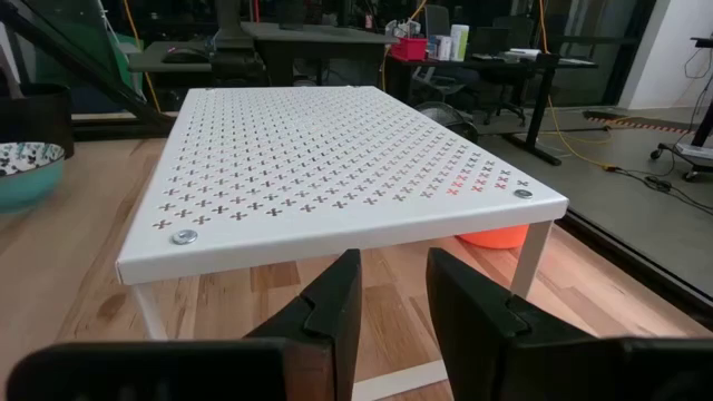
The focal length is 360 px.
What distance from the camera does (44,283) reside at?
30.4 centimetres

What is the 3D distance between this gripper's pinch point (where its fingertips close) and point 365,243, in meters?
0.055

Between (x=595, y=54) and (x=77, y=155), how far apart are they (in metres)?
5.399

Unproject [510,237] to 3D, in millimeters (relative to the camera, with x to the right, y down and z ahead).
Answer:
(157, 38, 385)

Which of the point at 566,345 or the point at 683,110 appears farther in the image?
the point at 683,110

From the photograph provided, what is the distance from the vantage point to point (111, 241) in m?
0.365

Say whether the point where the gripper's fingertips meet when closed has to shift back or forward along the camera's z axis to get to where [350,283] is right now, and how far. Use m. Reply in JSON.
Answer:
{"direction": "back", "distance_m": 0.029}

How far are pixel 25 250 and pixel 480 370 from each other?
44.5 centimetres

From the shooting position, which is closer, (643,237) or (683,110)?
(643,237)

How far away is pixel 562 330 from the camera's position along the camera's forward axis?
0.060 m

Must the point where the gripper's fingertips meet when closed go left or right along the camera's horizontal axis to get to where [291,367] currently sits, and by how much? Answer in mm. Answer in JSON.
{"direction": "left", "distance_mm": 18}

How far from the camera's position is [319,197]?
0.185 m

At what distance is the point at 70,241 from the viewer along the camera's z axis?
0.362m

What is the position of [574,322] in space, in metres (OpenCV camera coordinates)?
(0.175, 0.100, 0.298)

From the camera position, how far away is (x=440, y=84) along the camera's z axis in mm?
3296

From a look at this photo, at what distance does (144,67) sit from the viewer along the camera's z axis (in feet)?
3.148

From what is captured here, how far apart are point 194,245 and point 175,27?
3206 mm

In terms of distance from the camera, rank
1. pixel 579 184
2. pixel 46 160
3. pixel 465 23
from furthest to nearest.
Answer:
pixel 465 23 > pixel 579 184 > pixel 46 160

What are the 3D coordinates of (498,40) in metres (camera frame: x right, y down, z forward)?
(1.094, -1.307, 2.910)

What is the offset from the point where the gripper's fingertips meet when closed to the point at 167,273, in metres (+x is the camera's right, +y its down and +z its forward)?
(-0.086, 0.009, 0.030)

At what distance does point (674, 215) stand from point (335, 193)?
2.955 m

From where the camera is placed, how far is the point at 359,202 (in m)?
0.182

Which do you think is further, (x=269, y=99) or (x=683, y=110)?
(x=683, y=110)

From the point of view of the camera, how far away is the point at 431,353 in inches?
10.38

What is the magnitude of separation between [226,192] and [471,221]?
125 millimetres

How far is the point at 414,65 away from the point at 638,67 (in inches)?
142.11

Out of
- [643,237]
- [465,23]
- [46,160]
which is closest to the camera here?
[46,160]
